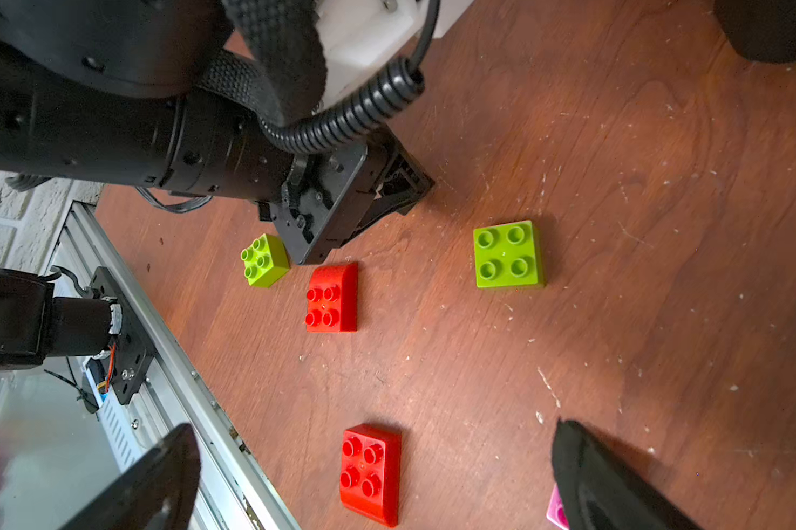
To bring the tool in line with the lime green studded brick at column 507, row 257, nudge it right.
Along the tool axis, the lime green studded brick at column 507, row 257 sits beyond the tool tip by 10.5 cm.
